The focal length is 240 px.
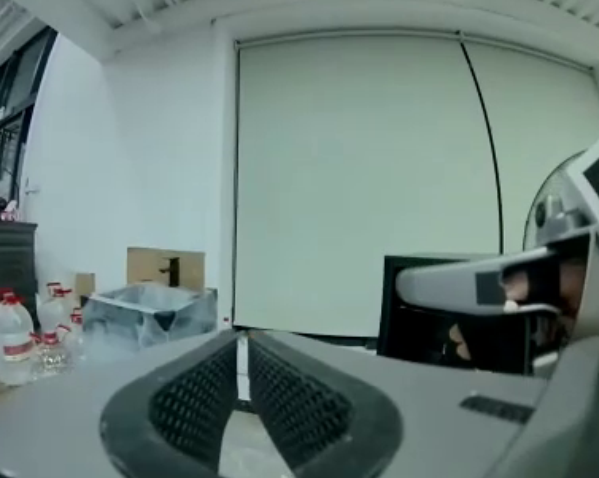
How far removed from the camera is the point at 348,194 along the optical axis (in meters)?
1.502

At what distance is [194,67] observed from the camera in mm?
1334

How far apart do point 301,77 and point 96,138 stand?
172.3 cm

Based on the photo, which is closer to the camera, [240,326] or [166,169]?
[166,169]

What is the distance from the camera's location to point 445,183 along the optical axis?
1460 millimetres

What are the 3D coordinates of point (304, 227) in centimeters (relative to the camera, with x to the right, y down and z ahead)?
(3.1, -6.9, 152.6)

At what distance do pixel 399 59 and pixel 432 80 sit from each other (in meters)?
0.275

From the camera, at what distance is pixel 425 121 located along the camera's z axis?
1.454 metres

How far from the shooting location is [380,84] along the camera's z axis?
4.803 feet

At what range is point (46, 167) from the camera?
143.9 centimetres

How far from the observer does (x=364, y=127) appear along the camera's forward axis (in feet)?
4.862

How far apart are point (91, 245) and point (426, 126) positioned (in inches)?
101.00

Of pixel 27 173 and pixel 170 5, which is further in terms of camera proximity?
pixel 27 173

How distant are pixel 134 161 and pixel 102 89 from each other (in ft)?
3.008

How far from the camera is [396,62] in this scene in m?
1.450

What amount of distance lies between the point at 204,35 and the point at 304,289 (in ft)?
6.533

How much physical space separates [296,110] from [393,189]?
819 mm

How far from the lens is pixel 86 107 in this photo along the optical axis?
1.398 meters

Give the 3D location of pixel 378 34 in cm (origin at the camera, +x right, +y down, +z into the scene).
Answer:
(67.8, -147.7, 143.6)

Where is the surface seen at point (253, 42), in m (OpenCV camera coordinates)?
(-0.287, -1.545, 1.498)
